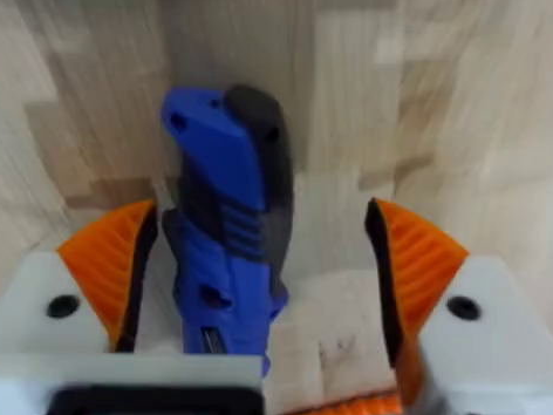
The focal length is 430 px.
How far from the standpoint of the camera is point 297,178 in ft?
0.71

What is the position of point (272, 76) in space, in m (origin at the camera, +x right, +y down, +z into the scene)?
(-0.002, -0.056, 0.182)

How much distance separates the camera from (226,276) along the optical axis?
0.600 feet

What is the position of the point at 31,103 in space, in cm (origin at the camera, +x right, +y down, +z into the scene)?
(-10.1, -4.3, 17.0)

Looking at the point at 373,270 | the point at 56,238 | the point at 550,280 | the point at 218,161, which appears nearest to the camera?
the point at 218,161

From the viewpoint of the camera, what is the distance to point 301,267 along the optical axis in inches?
10.17

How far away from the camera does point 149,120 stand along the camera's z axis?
0.603 ft

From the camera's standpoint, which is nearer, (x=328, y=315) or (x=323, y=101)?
(x=323, y=101)

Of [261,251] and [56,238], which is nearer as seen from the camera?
[261,251]

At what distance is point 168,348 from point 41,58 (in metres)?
0.20

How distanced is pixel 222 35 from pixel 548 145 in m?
0.18

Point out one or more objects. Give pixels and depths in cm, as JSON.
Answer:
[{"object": "single blue screwdriver", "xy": [222, 231], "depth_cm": 16.8}]

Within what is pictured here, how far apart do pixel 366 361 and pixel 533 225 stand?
0.15m

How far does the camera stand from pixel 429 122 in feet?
0.70

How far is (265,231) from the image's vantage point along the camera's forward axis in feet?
0.56

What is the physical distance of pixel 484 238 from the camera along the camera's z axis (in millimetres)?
273

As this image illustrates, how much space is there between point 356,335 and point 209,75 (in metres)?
0.22

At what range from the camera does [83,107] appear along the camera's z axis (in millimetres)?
175
